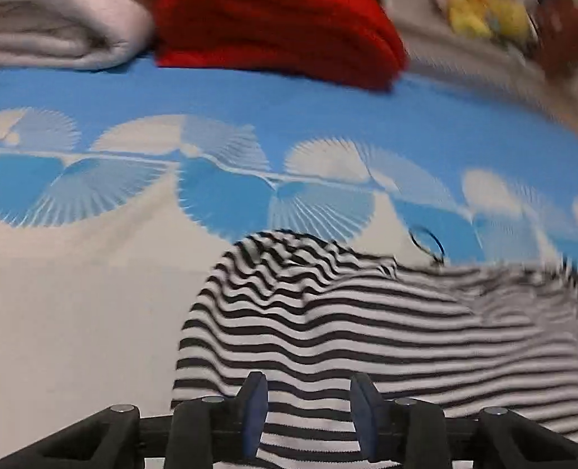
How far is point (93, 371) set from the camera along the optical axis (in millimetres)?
300

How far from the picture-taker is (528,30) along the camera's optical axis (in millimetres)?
1318

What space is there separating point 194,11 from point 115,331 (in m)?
0.690

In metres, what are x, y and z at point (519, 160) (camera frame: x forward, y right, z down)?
(0.843, 0.528, -0.185)

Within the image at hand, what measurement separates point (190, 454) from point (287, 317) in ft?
0.841

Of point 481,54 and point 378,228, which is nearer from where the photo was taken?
point 378,228

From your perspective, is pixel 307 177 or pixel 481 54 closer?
pixel 307 177

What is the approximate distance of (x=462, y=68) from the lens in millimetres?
1371

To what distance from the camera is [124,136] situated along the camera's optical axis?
0.584 m

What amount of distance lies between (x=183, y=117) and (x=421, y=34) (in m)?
1.037

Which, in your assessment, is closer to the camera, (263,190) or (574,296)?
(574,296)

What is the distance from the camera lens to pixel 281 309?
32.9 cm

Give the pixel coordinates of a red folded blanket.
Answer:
(278, 22)

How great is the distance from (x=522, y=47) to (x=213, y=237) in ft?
5.268

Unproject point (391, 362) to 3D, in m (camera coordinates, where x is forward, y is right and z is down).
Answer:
(0.304, 0.080, 0.099)

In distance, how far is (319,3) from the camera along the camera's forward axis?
76.1cm

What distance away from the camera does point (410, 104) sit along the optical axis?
931 mm

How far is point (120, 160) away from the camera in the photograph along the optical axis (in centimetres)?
53.1
